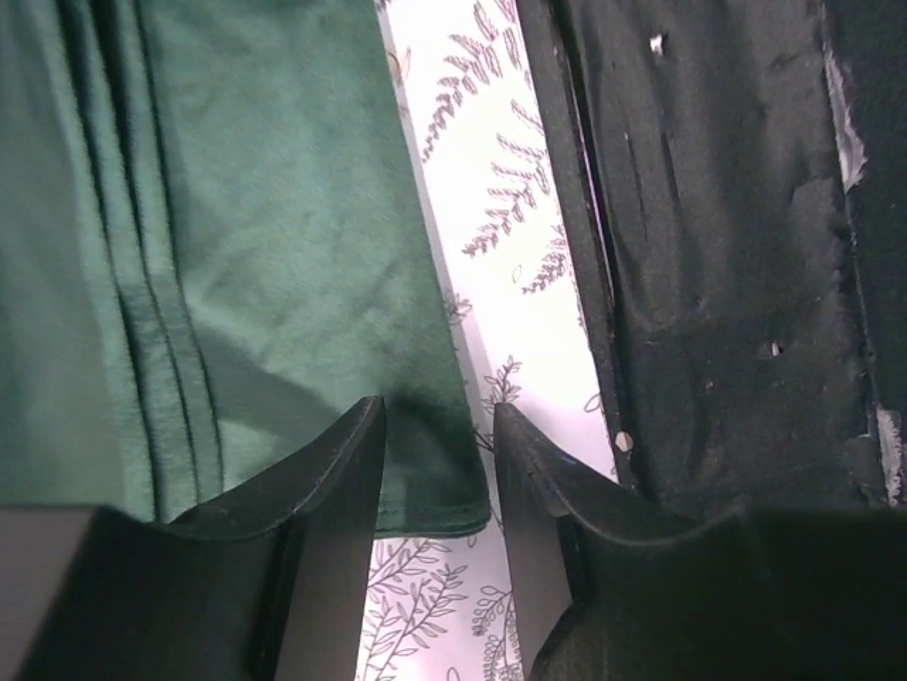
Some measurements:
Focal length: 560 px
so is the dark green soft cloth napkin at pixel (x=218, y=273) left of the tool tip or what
yes
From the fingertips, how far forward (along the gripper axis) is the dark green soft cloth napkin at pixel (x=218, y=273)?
39 mm
